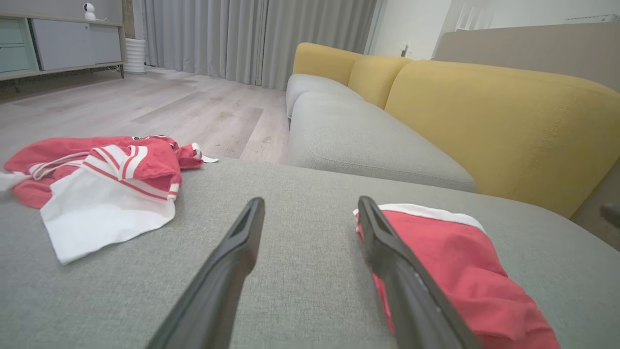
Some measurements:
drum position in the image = not visible
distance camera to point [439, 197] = 44.9 cm
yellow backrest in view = yes
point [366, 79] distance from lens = 203.8 cm
